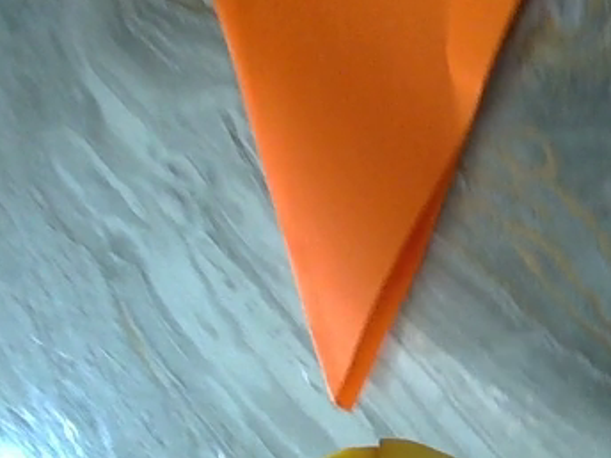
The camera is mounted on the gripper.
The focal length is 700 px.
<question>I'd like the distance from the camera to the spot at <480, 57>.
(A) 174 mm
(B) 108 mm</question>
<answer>B</answer>
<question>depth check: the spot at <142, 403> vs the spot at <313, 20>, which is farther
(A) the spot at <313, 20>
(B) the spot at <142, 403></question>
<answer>B</answer>
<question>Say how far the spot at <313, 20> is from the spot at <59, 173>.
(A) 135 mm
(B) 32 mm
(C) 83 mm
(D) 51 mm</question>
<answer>C</answer>
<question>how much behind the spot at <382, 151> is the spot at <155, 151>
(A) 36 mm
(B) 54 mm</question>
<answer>A</answer>
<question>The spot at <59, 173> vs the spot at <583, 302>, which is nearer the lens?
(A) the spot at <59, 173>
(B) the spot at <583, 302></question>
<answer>B</answer>
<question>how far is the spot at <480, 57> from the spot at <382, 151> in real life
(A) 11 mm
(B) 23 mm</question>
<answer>B</answer>
